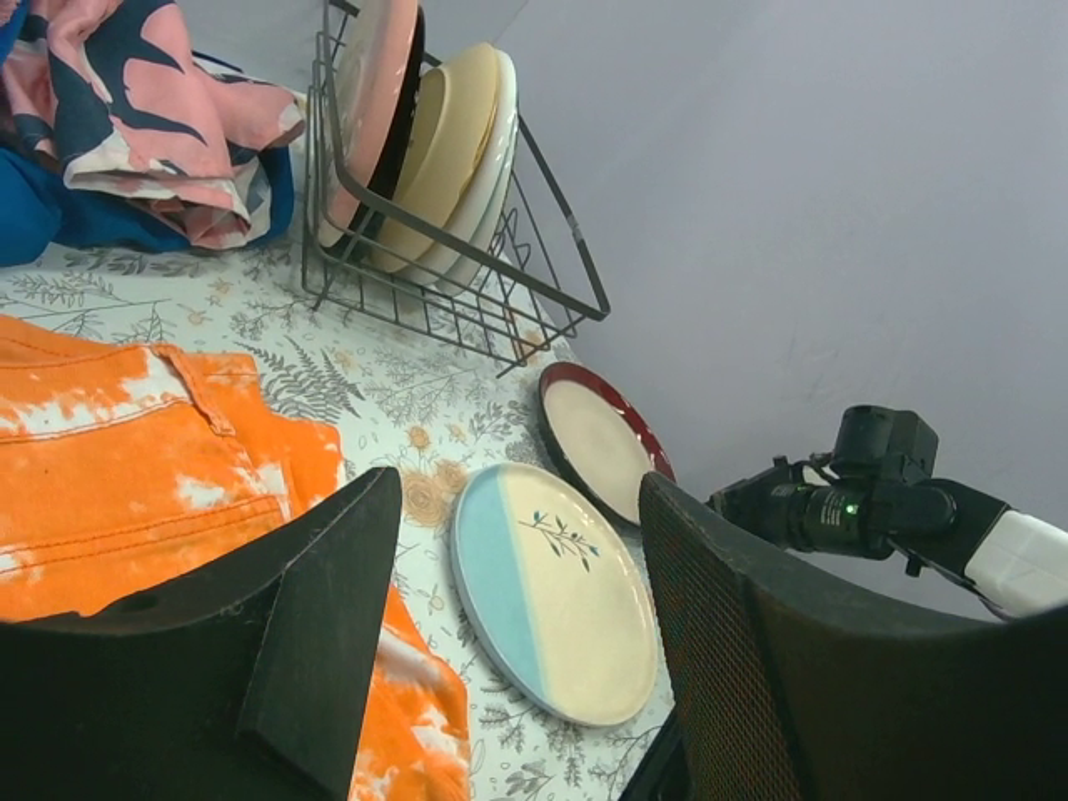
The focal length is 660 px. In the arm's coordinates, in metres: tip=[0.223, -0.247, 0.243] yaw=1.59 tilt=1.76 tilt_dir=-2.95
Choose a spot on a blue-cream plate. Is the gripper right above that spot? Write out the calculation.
Blue-cream plate: pixel (554, 596)
Where the gripper would land: (127, 800)
Error right in the image ~ 0.216 m
Error up in the image ~ 0.200 m
Image right, in the arm's axes = (cos(yaw), sin(yaw)) = (cos(1.59), sin(1.59)) = (-0.019, 1.000)
Image up, in the arm's axes = (-sin(yaw), cos(yaw)) = (-1.000, -0.019)
Move = error right * image right + error up * image up = 0.216 * (-0.019, 1.000) + 0.200 * (-1.000, -0.019) = (-0.204, 0.212) m
Target = tip + move = (0.223, -0.247) + (-0.204, 0.212) = (0.019, -0.035) m
Length of the move = sqrt((-0.204)**2 + 0.212**2) = 0.294 m
Lined up (within 0.02 m)? 0.294 >= 0.02, so no
